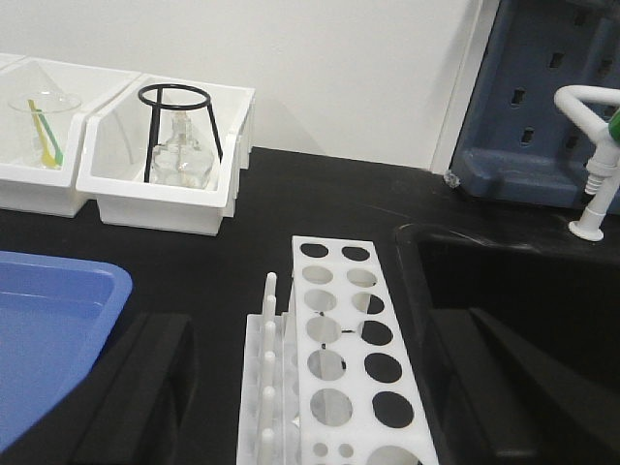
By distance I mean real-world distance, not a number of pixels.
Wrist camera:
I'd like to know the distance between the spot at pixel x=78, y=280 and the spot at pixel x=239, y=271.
Estimated: 14.9 cm.
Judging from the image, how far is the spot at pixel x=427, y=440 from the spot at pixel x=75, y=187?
Close to 44.2 cm.
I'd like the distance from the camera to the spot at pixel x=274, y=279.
I'd say 38.6 cm.
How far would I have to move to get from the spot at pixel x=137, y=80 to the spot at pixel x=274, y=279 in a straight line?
I get 39.2 cm.
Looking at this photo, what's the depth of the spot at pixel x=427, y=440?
That's 25.1 cm.
